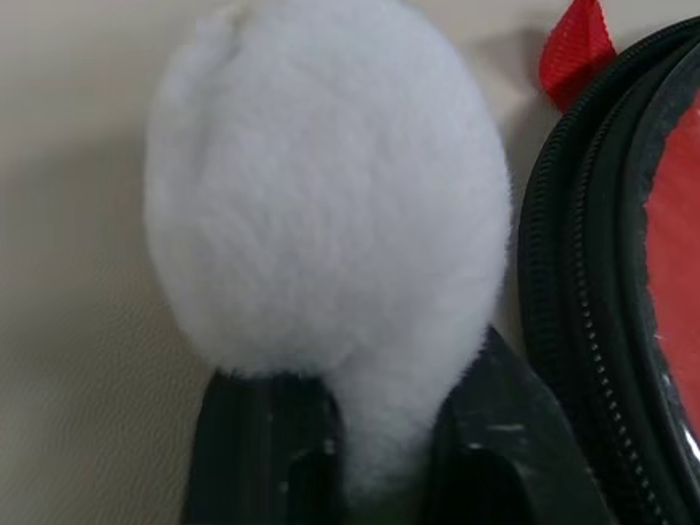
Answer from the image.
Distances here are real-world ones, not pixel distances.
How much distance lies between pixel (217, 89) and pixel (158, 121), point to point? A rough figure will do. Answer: 7 millimeters
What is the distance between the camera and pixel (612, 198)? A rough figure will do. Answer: 113 millimeters
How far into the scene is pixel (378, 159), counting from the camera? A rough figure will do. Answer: 58 millimeters
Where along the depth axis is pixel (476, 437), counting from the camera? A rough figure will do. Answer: 59 millimeters
